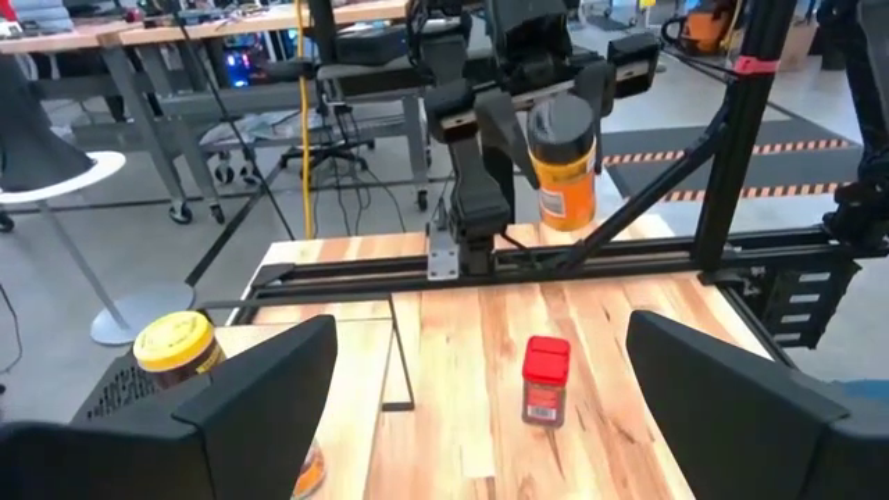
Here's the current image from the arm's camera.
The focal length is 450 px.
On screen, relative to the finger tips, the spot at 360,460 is lower.
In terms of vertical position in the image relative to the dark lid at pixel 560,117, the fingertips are further down.
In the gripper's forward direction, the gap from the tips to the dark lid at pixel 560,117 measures 22.1 centimetres.
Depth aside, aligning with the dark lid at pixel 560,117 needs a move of 6.5 centimetres to the right and 3.9 centimetres up.
